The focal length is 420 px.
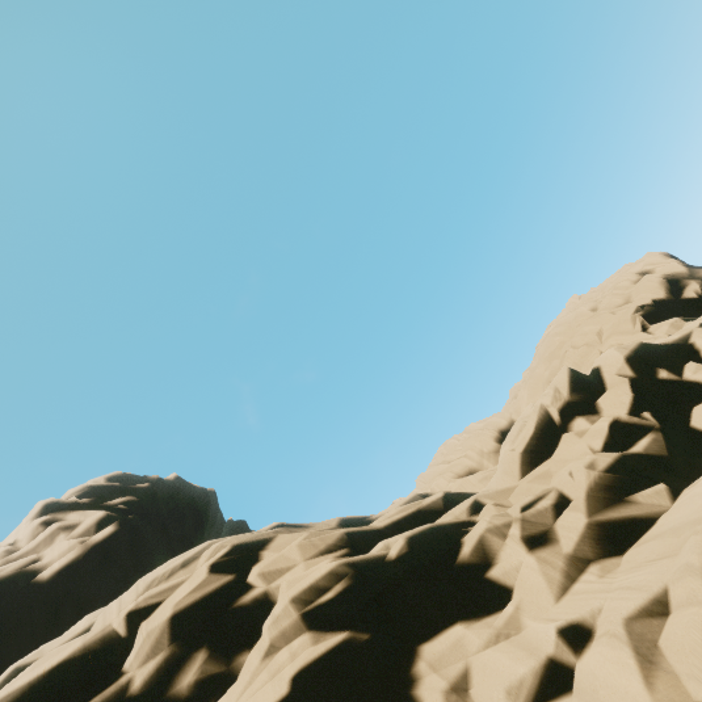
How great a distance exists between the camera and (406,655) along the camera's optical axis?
8.61 m

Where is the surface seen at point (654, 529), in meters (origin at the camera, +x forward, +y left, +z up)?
(8.85, -6.82, -4.03)

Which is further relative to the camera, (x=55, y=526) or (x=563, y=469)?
(x=55, y=526)

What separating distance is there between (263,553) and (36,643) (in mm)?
20755

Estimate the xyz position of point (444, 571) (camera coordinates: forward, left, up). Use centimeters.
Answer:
(1007, -235, -555)

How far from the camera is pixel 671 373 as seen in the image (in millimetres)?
13177

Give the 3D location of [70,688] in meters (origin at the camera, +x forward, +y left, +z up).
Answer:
(10.52, 7.09, -8.60)

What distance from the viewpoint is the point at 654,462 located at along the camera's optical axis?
35.6ft

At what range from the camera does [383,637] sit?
29.6 ft

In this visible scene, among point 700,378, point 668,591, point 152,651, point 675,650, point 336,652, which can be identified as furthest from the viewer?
point 700,378

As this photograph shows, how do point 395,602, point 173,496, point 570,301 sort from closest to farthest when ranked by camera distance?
point 395,602 < point 570,301 < point 173,496

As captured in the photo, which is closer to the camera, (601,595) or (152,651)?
(601,595)

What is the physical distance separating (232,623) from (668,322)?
19045 mm

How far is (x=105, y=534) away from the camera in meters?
29.2

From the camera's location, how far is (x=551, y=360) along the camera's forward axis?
2390cm

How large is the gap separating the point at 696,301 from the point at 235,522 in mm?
54294

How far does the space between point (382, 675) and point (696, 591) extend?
6.14 m

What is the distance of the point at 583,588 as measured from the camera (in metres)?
8.27

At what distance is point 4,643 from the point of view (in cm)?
2260

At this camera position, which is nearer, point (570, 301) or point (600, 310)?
point (600, 310)

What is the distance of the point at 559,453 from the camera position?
41.9ft

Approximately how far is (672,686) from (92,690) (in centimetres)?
1276

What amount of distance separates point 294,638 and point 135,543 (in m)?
25.8
